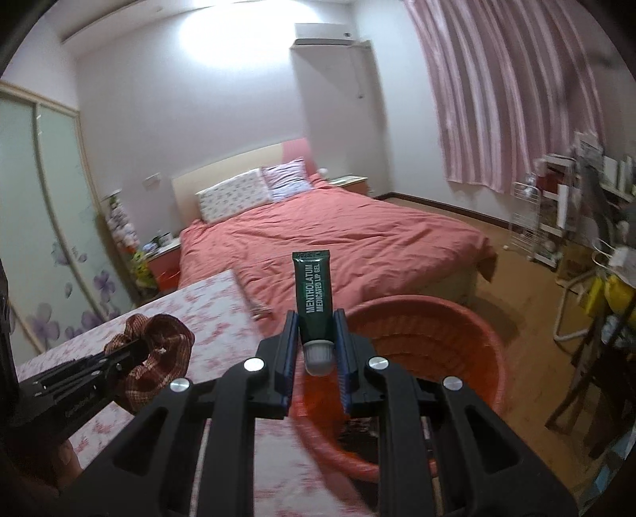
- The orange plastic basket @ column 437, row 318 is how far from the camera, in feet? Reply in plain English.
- Around 1.1 feet.
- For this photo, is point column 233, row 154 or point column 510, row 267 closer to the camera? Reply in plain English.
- Point column 510, row 267 is closer.
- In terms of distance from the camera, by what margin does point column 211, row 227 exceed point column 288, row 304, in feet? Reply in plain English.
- by 3.9 feet
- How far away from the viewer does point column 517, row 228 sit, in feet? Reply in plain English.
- Estimated at 5.5 feet.
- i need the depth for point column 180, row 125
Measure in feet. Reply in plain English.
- About 6.2 feet from the camera.
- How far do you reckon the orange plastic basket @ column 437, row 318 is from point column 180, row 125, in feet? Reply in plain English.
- My estimate is 8.6 feet.
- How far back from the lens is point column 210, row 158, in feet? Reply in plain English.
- Around 7.0 feet.
